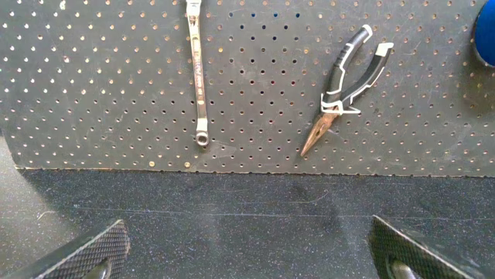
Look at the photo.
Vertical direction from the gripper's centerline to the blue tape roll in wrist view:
Up.
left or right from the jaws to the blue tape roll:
Right.
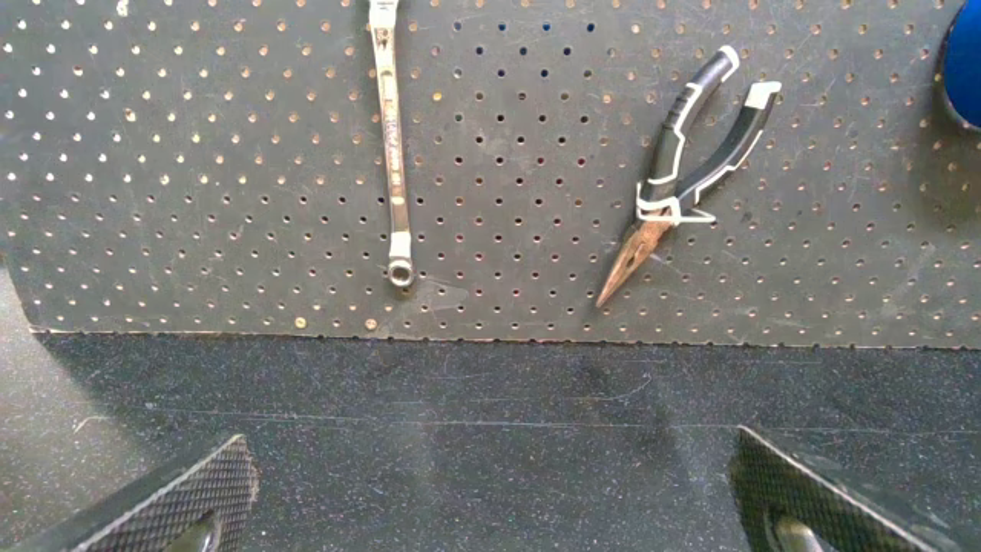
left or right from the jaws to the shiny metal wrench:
Left.
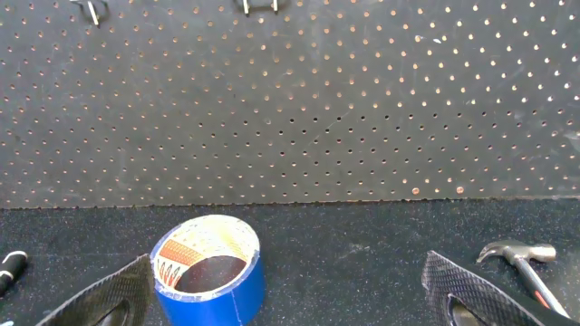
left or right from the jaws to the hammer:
Right.
